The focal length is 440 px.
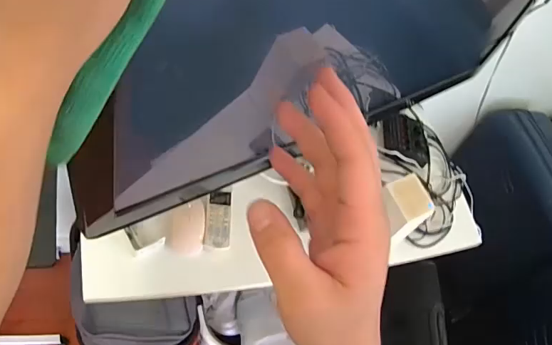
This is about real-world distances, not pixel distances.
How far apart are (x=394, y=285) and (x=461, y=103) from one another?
0.55 m

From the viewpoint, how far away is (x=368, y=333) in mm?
237

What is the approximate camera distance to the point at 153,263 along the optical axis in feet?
2.29

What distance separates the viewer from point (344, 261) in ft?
0.73

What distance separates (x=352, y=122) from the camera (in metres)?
0.23

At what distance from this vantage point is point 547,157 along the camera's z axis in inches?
47.48

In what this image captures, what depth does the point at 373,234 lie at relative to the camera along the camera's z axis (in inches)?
8.64

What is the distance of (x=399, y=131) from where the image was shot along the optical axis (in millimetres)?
1002

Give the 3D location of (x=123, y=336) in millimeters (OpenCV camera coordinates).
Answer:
(-345, 393, 941)

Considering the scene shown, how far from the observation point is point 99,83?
229 millimetres

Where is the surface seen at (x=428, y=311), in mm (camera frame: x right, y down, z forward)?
(388, 333, 995)

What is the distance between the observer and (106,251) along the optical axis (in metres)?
0.69

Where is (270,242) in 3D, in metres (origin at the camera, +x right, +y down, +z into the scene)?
(-0.002, 0.035, 0.219)
